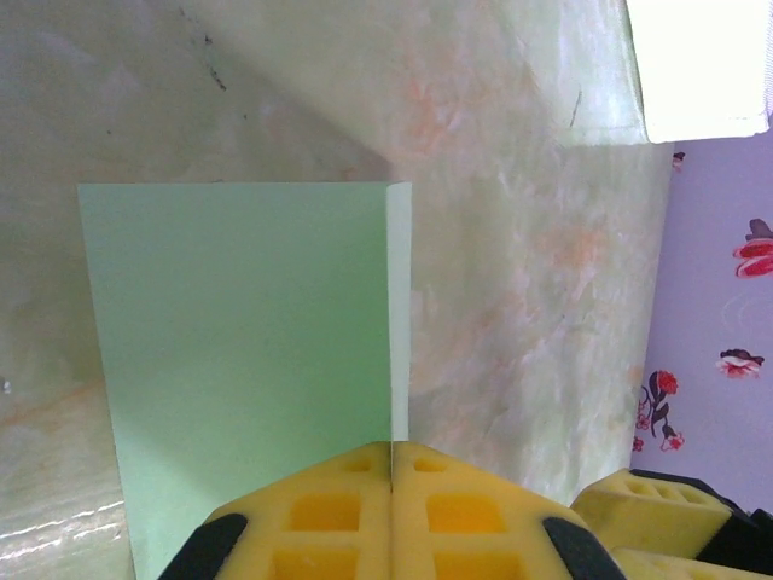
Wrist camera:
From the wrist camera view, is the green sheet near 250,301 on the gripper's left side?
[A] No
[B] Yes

[B]

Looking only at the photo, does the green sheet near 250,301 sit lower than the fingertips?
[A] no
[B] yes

[A]

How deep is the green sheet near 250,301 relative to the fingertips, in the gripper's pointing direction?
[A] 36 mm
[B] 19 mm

[A]

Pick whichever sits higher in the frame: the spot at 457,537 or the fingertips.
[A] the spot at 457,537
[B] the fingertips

[B]

